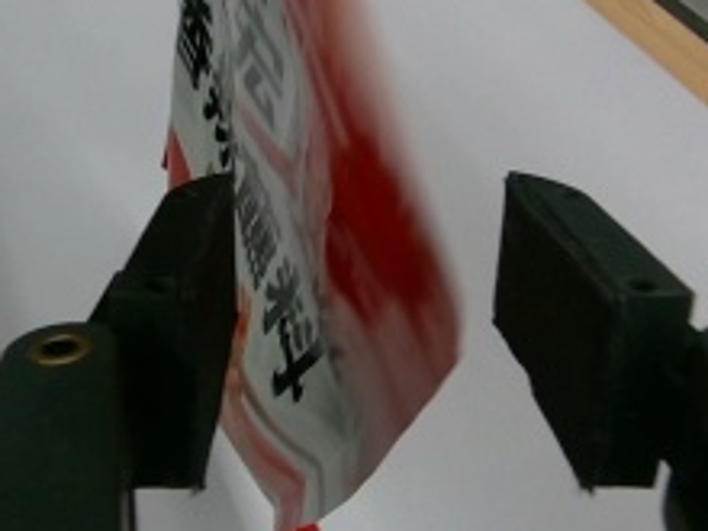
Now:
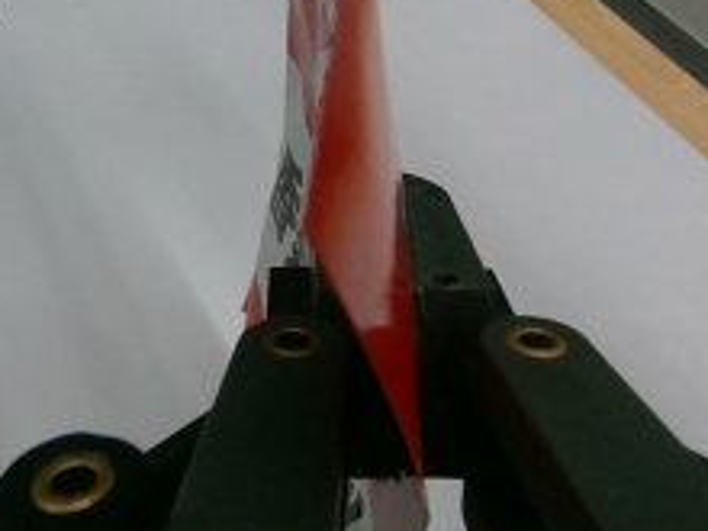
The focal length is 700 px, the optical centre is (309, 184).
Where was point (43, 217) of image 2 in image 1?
[85, 206]
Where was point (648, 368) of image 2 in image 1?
out of view
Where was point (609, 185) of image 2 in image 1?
[665, 182]
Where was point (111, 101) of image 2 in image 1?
[152, 91]
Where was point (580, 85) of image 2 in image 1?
[632, 80]
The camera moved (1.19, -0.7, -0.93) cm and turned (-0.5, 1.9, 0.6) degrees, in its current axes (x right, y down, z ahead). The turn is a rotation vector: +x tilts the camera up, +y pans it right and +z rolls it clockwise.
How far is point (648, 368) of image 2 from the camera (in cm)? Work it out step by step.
In image 1: out of view, so can't triangulate
Estimated depth ≈ 33.5 cm
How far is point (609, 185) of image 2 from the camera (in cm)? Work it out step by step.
In image 1: (665, 182)
Lens distortion: small
Without the rotation = (665, 182) rotated by (0.5, -1.9, -0.6) degrees = (636, 172)
Parallax in x = 636 − 609 = 27 px
Pixels from centre = 636 − 309 = 327 px
Depth = (focal length × move right − pixels from centre × move ahead) ÷ parallax = (700 × 1.19 − 327 × (-0.93)) ÷ 27 = (833 − (-304.11)) ÷ 27 = 1137.11 ÷ 27 = 42.1 cm
